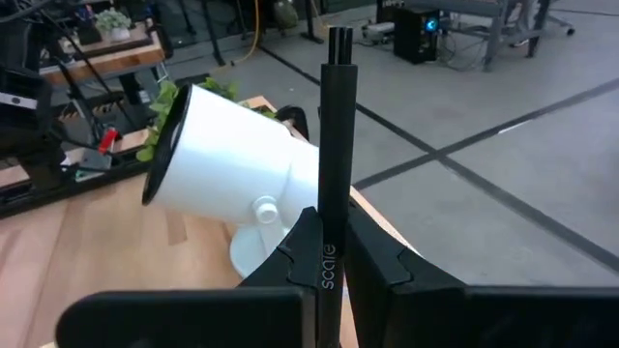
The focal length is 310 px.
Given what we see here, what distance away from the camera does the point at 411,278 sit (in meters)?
0.062

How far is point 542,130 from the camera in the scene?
1.962 m

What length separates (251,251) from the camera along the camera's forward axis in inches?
13.80

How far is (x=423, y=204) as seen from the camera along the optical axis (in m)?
1.568

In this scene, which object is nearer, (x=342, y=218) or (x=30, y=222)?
(x=342, y=218)

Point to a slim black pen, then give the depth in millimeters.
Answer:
(337, 145), 92 millimeters

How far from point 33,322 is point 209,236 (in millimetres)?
191

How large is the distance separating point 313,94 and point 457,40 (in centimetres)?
169.4

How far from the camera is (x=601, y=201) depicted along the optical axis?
1.439 meters

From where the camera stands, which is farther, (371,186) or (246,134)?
(371,186)

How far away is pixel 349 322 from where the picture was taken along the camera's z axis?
282 mm

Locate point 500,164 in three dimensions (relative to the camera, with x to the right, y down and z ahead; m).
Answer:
(1.077, -0.039, 1.752)

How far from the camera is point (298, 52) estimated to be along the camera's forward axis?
4072mm

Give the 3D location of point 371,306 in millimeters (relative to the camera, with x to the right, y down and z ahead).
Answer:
(16, 34, 79)

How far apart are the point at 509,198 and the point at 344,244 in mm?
1732

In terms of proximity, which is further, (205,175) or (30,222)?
(30,222)

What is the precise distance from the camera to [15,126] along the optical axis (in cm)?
31.7
